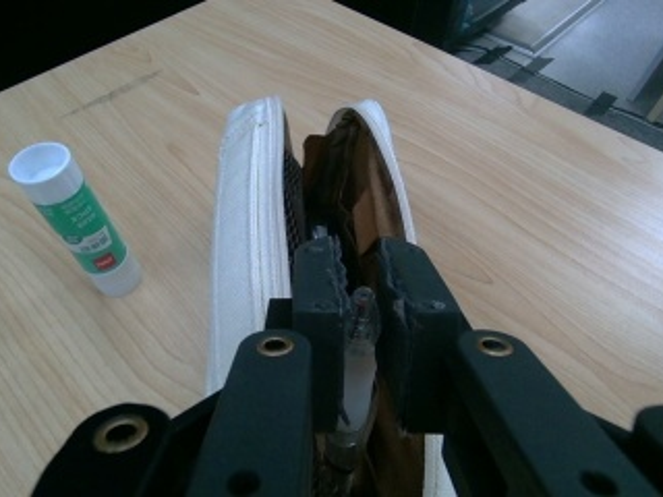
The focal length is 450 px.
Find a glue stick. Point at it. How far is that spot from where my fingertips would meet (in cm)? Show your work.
Where the fingertips would meet: at (355, 274), depth ≈ 11.2 cm
Glue stick: at (77, 222), depth ≈ 20.9 cm
Forward = object depth - fingertip depth = 20.9 - 11.2 = 9.7 cm
Right of the fingertips ≈ -12.2 cm
Down from the fingertips ≈ -1.8 cm
Distance = sqrt(forward^2 + right^2 + down^2) = sqrt(9.7^2 + (-12.2)^2 + (-1.8)^2) = 15.7 cm
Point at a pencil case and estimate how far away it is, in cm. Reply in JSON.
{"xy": [247, 239], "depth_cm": 14.7}
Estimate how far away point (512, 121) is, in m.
0.349
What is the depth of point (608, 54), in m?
1.510
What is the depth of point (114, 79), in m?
0.387
